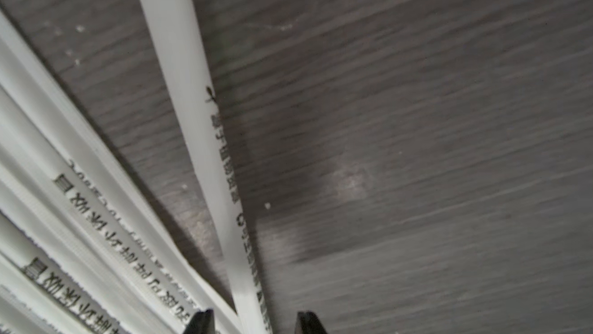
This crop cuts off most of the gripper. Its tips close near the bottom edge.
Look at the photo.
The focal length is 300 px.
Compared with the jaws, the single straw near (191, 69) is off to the left.
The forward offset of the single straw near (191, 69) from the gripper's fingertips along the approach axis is 2.2 centimeters.
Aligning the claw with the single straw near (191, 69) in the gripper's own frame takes 2.1 centimeters left and 7.0 centimeters up.
